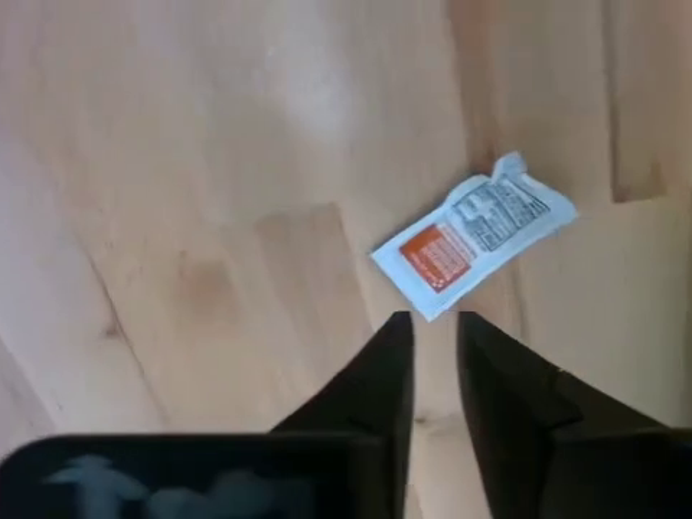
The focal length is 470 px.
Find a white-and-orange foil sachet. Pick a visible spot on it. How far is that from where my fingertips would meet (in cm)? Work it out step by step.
Where the fingertips would meet: at (446, 339), depth ≈ 10.9 cm
White-and-orange foil sachet: at (473, 235), depth ≈ 15.6 cm
Ahead = object depth - fingertip depth = 15.6 - 10.9 = 4.7 cm
Right of the fingertips ≈ 1.3 cm
Down from the fingertips ≈ -2.6 cm
Distance = sqrt(ahead^2 + right^2 + down^2) = sqrt(4.7^2 + 1.3^2 + (-2.6)^2) = 5.5 cm
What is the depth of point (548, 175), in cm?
14.9
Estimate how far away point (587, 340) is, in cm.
17.2
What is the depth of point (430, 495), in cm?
20.2
